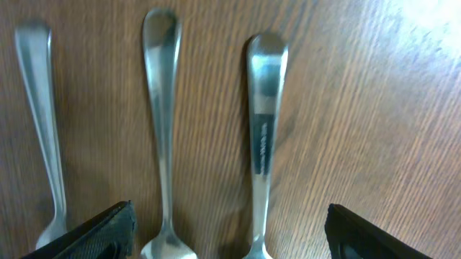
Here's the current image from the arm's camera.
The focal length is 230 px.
Q1. Is the thin metal utensil at [166, 247] in the direction the gripper goes when it moves right in the camera image?
A1. no

Q2. Which way, right or left in the image, would the spoon at [32, 35] be shoved if the thin metal utensil at [166, 247] were pushed straight into it?
A2. left

Q3. If this image were split down the middle into two tiles, which tile would lack the spoon at [32, 35], right or left?
A3. right

